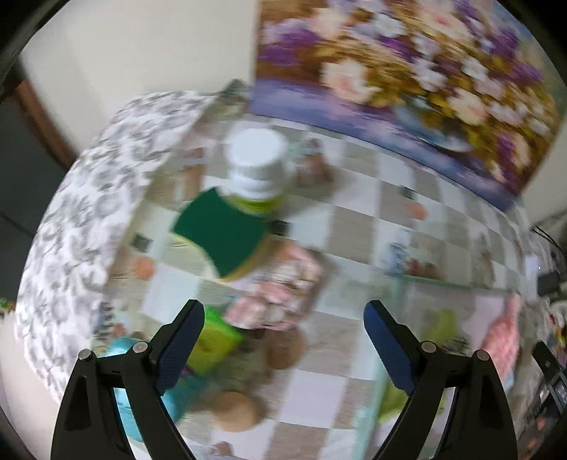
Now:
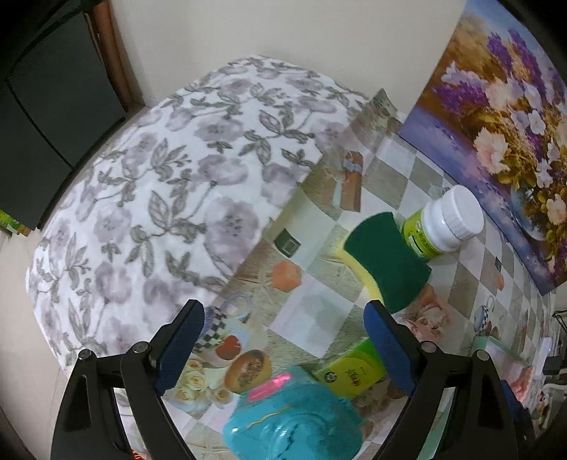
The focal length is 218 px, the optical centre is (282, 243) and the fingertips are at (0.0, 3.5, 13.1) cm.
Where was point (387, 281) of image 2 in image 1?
[218, 250]
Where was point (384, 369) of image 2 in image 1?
[241, 335]
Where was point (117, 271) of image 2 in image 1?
[61, 299]
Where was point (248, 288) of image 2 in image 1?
[122, 283]
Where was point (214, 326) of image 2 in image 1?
[106, 317]
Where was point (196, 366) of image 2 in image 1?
[105, 352]
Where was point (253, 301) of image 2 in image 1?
[127, 293]
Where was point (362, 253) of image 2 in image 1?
[191, 231]
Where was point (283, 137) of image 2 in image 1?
[145, 162]
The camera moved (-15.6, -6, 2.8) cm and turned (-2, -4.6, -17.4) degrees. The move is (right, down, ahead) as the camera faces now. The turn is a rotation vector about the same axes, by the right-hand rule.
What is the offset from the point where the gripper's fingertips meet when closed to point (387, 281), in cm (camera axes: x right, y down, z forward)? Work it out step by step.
Same point in image 1: (218, 250)
Lens distortion: too large to triangulate
Depth ≈ 19.6 cm
Right of the camera ≈ 10.4 cm
Down from the camera ≈ 3.8 cm
From the fingertips = (right, down, depth) - fingertips = (10.4, 3.8, 19.6) - (0.0, 3.5, 13.1) = (10.4, 0.3, 6.5) cm
If I closed now, would that point be between the fingertips? no
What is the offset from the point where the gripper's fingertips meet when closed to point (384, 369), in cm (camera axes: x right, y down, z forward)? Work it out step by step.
Same point in image 1: (241, 335)
Lens distortion: too large to triangulate
Depth ≈ 17.3 cm
Right of the camera ≈ 10.1 cm
Down from the camera ≈ 12.6 cm
From the fingertips = (right, down, depth) - fingertips = (10.1, 12.6, 17.3) - (0.0, 3.5, 13.1) = (10.1, 9.1, 4.2) cm
If I closed now, would that point be between the fingertips? no
